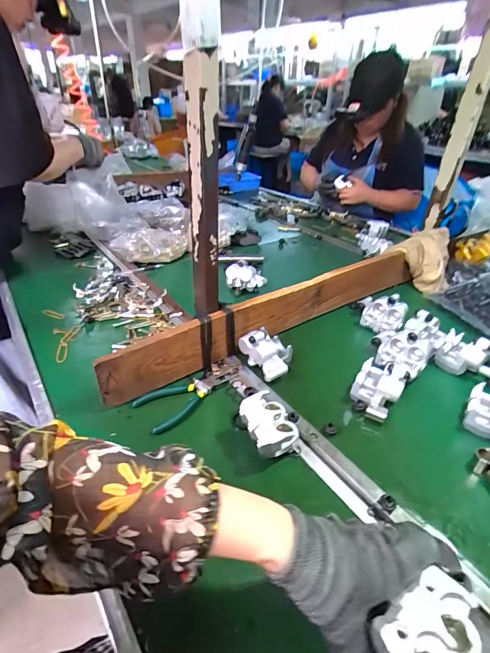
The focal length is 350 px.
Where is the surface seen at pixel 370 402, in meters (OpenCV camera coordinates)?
(0.187, 0.114, 0.526)

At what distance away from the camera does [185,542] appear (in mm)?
248

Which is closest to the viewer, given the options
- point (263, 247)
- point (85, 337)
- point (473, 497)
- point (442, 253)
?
point (473, 497)

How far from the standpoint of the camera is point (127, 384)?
507 mm

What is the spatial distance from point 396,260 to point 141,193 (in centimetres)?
106.2

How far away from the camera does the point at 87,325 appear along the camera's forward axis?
0.704 m

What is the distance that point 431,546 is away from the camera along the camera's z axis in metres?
0.277

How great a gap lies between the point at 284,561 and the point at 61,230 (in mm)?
1180

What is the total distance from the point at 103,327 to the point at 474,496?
661 mm

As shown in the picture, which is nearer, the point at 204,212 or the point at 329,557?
the point at 329,557

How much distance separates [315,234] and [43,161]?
788mm

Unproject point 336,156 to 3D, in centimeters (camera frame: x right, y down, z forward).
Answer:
(36.6, -68.2, 141.9)

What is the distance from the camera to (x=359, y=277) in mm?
766

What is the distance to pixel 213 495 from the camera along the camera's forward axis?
0.885ft

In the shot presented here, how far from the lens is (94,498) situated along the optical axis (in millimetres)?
255

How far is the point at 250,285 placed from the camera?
0.811m

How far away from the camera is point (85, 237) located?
1.097m

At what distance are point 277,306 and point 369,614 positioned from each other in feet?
1.501

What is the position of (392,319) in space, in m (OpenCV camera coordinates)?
(0.299, -0.015, 0.717)

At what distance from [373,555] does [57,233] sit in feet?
3.963

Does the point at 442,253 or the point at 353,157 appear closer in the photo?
the point at 442,253

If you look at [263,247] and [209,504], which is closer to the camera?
[209,504]

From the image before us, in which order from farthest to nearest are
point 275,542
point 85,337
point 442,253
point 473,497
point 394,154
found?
point 394,154 > point 442,253 > point 85,337 > point 473,497 > point 275,542
